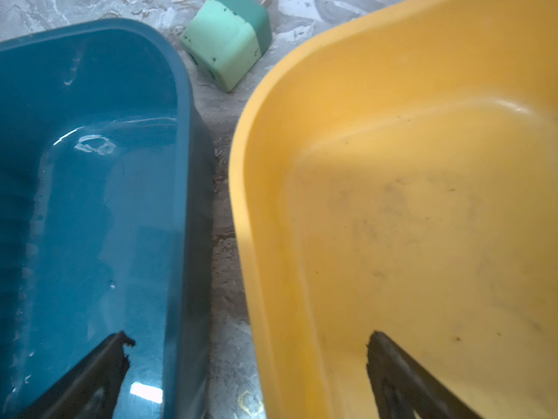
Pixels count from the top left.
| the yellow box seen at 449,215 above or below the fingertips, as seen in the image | above |
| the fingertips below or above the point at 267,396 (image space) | above |
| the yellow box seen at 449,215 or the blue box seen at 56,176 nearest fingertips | the yellow box |
